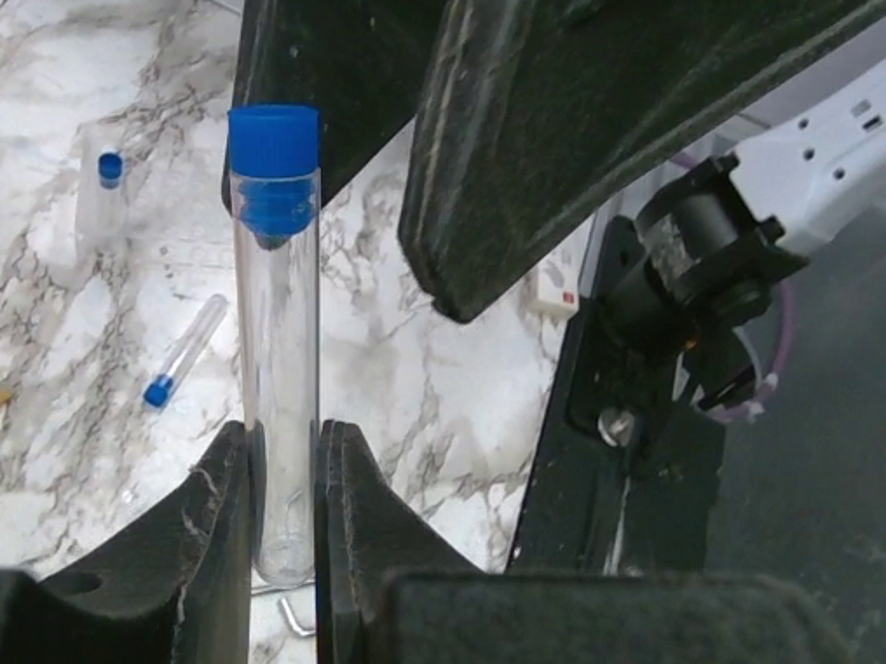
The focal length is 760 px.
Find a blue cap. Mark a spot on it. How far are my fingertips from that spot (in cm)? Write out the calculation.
Where the fingertips would meet: pixel (294, 441), depth ≈ 14.9 cm
Blue cap: pixel (276, 128), depth ≈ 10.6 cm
Ahead = object depth − fingertip depth = 10.6 − 14.9 = -4.3 cm
Right of the fingertips ≈ 0.0 cm
Down from the fingertips ≈ -4.9 cm
Distance = √(ahead² + right² + down²) = √((-4.3)² + 0.0² + (-4.9)²) = 6.5 cm
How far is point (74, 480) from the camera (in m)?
0.410
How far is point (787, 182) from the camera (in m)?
0.403
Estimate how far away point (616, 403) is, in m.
0.511
